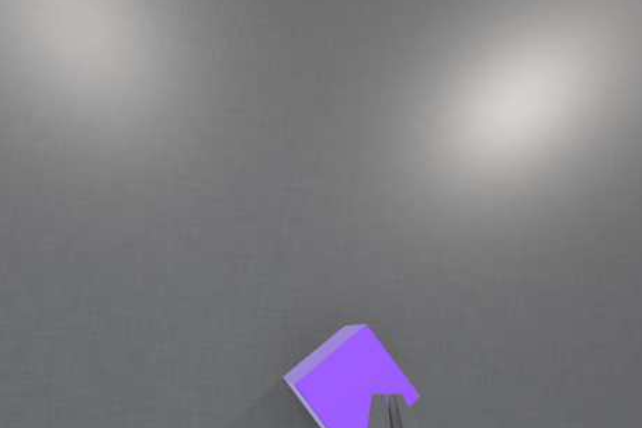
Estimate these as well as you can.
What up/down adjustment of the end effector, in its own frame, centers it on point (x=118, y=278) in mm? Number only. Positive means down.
-34
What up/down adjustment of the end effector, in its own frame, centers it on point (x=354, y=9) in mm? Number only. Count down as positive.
-203
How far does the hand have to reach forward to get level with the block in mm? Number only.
48
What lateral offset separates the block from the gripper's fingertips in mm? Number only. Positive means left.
15
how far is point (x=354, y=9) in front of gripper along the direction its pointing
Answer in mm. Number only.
162
